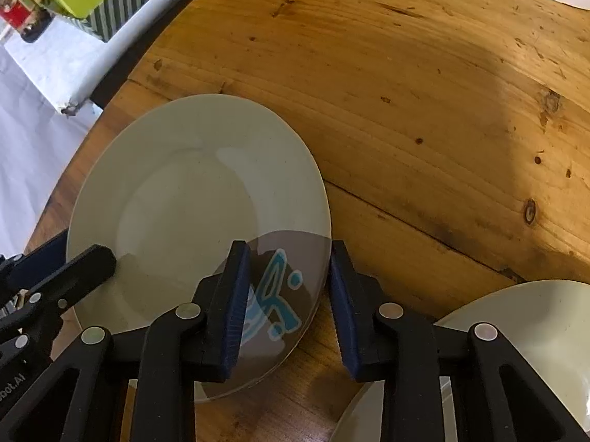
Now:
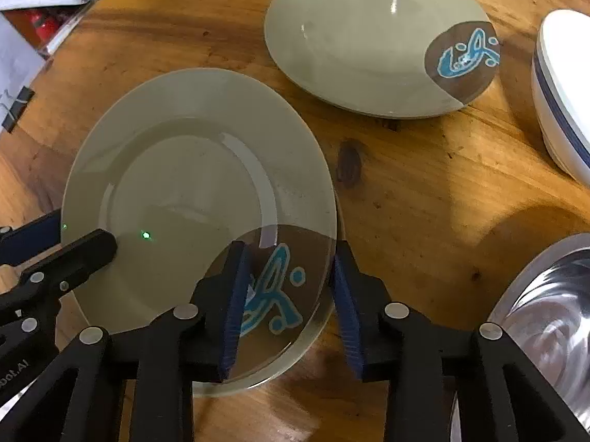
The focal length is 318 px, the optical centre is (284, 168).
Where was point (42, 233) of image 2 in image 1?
moved
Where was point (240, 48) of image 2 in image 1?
[281, 433]
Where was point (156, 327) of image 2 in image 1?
on the gripper
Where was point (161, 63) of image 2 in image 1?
hidden
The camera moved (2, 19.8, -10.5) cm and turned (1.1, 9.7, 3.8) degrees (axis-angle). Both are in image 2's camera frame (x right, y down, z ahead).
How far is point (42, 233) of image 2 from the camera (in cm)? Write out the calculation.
Same point in image 1: it moved, so can't triangulate
Estimated depth ~ 13.6 cm
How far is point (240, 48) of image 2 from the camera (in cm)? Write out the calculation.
Same point in image 1: (281, 433)
Lens distortion: too large to triangulate
Estimated depth ~ 20.3 cm
